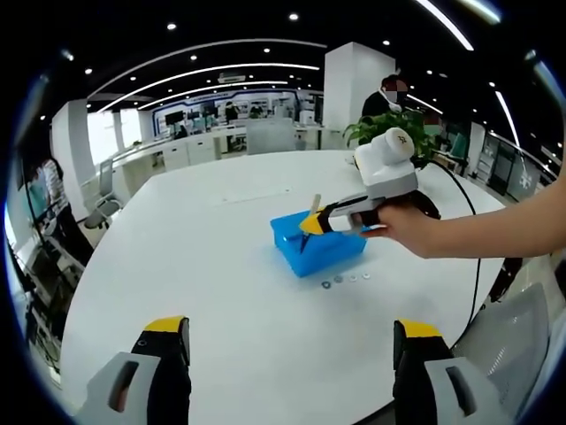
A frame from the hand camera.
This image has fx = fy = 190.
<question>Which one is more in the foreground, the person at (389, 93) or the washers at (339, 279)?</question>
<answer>the washers</answer>
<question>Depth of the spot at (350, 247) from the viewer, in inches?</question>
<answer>approximately 13.2 in</answer>
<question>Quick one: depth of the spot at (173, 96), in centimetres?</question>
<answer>approximately 382.3 cm</answer>
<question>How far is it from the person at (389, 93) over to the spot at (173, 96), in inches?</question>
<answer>approximately 238.9 in</answer>
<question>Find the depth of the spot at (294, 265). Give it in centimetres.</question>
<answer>approximately 30.8 cm</answer>
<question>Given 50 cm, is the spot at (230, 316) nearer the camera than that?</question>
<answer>yes</answer>
